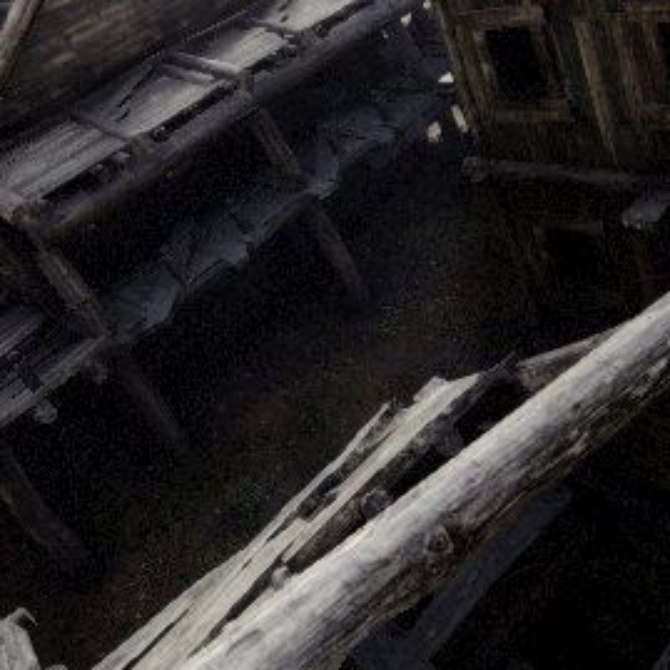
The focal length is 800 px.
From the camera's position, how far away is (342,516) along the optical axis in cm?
709

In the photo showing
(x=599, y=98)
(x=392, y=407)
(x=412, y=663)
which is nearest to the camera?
(x=412, y=663)

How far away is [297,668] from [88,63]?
1481 cm

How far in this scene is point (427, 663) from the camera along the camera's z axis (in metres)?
7.02

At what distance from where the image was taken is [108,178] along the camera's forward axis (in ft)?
47.4

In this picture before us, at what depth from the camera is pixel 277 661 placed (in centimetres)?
379

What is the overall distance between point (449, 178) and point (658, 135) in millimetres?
12373

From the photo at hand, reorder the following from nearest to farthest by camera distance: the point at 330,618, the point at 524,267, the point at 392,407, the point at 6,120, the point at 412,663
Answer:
the point at 330,618, the point at 412,663, the point at 392,407, the point at 524,267, the point at 6,120

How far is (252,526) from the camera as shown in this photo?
15036 mm

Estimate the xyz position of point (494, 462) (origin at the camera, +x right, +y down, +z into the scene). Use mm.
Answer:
(832, 626, 4137)

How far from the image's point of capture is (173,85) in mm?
15730

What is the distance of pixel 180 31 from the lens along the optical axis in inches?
665

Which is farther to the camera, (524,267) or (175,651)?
(524,267)

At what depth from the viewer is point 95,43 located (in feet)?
52.7

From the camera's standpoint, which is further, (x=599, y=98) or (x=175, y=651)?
(x=599, y=98)

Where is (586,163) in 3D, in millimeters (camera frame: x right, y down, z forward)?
(2936, -2001, 8780)

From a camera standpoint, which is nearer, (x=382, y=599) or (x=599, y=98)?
(x=382, y=599)

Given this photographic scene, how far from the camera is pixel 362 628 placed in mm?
3911

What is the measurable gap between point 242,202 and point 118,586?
22.7 feet

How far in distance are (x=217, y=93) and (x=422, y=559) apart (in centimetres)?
1304

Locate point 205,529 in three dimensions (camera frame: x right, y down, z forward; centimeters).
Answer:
(-211, 326, 1544)

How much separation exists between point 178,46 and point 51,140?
330 centimetres

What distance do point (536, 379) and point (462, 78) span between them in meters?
4.22
